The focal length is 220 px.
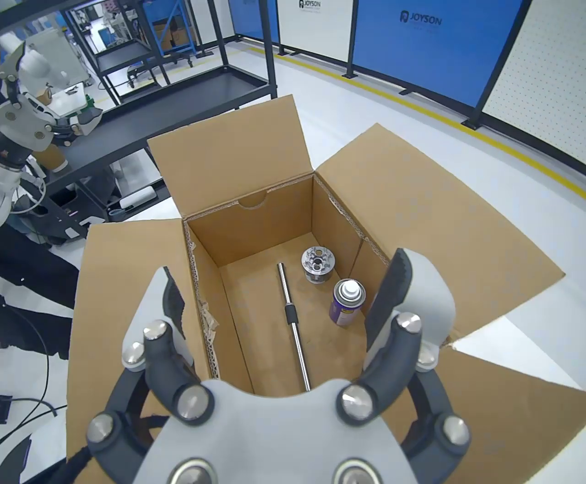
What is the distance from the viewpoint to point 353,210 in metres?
0.306

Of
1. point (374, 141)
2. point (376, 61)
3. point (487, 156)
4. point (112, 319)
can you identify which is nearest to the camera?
point (112, 319)

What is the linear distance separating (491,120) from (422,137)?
600 millimetres

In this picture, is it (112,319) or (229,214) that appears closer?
(112,319)

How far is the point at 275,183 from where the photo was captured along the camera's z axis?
365 mm

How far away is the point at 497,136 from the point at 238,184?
7.642 ft

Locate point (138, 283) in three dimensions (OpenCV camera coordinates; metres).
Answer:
(-0.176, 0.049, 0.252)

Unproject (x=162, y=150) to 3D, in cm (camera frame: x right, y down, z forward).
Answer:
(-18.4, -13.2, 31.0)

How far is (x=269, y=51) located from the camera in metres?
0.629

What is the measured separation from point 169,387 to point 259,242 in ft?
1.291

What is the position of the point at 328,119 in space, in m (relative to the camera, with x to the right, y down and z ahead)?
(0.342, -1.070, 1.884)

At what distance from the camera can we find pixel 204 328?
24.8cm

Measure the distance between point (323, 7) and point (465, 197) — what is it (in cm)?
294.8

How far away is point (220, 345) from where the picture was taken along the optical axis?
0.276m

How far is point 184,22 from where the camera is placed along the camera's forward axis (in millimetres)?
2035

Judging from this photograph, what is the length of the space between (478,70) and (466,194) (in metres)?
2.177

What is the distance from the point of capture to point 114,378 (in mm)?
189

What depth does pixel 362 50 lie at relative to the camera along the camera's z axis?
6.857ft

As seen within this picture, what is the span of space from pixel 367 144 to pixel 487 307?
254 millimetres

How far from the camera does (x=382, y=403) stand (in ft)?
0.200

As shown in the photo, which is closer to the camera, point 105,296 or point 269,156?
point 105,296

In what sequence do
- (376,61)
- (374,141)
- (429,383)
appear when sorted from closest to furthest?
(429,383), (374,141), (376,61)

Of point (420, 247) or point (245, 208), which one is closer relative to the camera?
point (420, 247)
